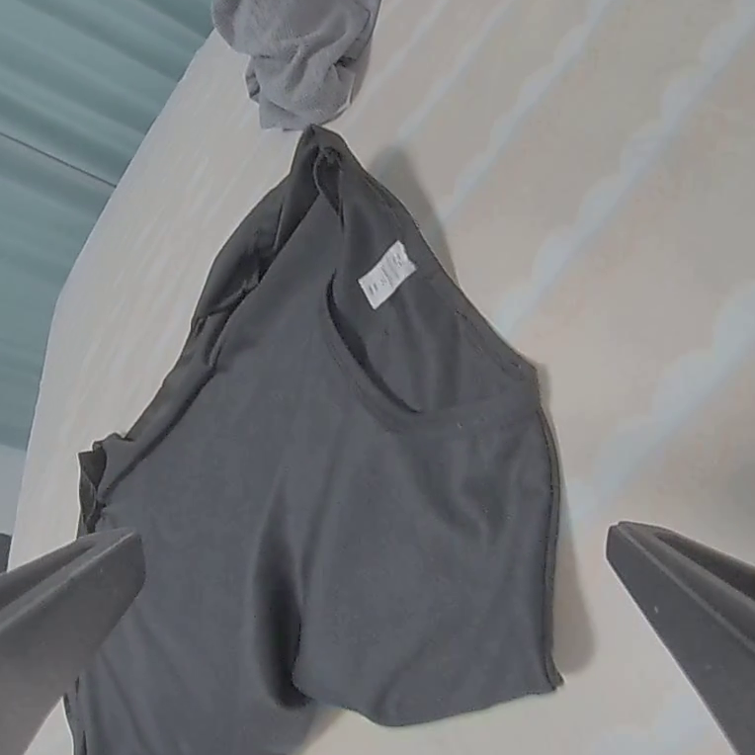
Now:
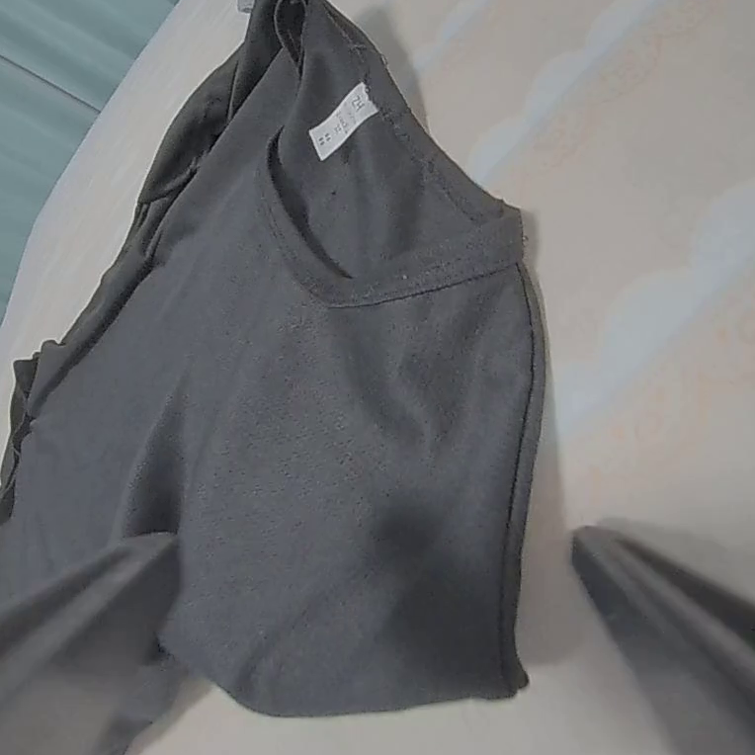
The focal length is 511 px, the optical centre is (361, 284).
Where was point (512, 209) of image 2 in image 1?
[529, 363]
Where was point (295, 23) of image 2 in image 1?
[332, 176]
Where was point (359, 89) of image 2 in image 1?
[397, 247]
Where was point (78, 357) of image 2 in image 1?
[148, 451]
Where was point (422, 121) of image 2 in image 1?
[451, 273]
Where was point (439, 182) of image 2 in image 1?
[472, 333]
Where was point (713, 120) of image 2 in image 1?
[669, 301]
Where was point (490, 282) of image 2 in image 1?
[519, 425]
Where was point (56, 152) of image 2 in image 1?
[71, 227]
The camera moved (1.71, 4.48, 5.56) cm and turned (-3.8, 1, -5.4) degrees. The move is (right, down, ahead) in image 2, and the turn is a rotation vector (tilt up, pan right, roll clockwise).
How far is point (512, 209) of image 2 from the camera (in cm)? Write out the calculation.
Same point in image 1: (529, 363)
Lens distortion: small
With the camera's turn undone = (529, 363) rotated by (3.8, -1, 5.4) degrees = (511, 343)
Shift in y = 343 - 209 = 134 px
Pixels from centre = 343 - 284 = 59 px
Depth = (focal length · move down - pixels from centre · move ahead) / shift = (511 · 4.48 - 59 · 5.56) / 134 = (2289.28 - 328.04) / 134 = 1961.24 / 134 = 14.6 cm
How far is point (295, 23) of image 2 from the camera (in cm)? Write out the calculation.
Same point in image 1: (332, 176)
Lens distortion: too large to triangulate
Estimated depth ≈ 23.5 cm
